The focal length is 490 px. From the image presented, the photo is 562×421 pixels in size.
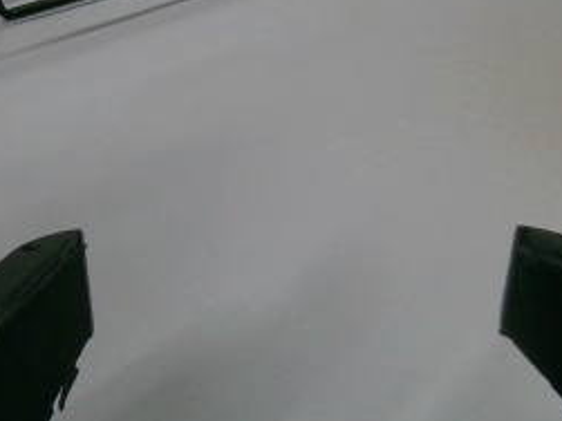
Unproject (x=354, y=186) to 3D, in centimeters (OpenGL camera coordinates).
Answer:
(2.7, 0.9, -18.1)

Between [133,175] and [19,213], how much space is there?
0.039m

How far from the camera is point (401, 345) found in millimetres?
145

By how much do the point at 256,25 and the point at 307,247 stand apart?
12.7 centimetres

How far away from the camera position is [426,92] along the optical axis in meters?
0.223

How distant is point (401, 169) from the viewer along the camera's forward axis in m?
0.191

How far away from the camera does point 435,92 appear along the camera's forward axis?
0.224m

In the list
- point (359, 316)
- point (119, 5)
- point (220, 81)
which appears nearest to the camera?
point (359, 316)

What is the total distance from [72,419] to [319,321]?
72 mm

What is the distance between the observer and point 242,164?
0.179 m

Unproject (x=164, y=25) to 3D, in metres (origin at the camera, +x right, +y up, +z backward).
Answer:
(-0.054, 0.086, -0.224)

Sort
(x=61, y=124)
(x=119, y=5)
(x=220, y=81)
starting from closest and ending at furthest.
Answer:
1. (x=61, y=124)
2. (x=220, y=81)
3. (x=119, y=5)

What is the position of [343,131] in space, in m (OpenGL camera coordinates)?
(0.025, 0.032, -0.199)

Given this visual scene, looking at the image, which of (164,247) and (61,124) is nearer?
(164,247)

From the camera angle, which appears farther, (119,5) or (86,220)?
(119,5)

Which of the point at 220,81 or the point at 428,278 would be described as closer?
the point at 428,278

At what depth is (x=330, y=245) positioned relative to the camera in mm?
163

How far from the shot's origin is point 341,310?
0.149 m

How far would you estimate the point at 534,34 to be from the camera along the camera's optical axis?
26.8cm

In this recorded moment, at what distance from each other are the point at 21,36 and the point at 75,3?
0.035m

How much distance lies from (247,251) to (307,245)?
20 mm

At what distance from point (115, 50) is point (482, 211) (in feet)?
0.537

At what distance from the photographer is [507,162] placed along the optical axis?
0.664ft
